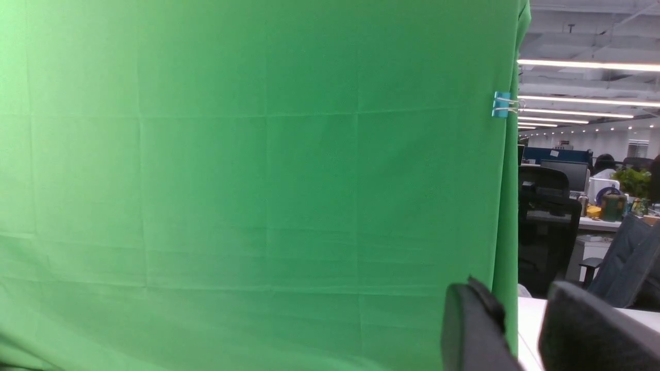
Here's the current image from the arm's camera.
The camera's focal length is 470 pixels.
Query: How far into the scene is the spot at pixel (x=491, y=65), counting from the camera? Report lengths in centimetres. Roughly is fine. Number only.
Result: 57
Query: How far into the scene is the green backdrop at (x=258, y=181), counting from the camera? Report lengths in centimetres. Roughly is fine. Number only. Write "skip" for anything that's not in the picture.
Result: 66
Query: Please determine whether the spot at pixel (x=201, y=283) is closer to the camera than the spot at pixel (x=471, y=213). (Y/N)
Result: N
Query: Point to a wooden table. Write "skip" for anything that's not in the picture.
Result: skip
